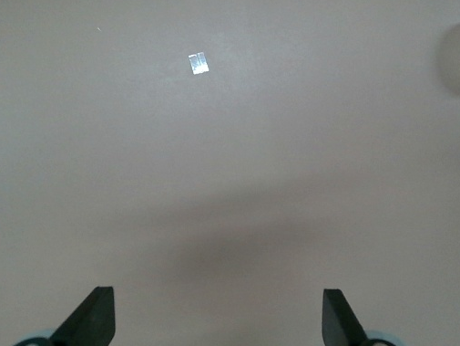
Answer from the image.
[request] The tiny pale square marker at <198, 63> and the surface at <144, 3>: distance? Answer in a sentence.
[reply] The actual distance between the tiny pale square marker at <198, 63> and the surface at <144, 3> is close to 5 in.
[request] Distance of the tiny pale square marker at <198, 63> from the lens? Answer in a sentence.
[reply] The depth at the tiny pale square marker at <198, 63> is 22 in.
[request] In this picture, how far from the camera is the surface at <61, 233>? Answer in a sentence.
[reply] The range from the camera to the surface at <61, 233> is 23 in.
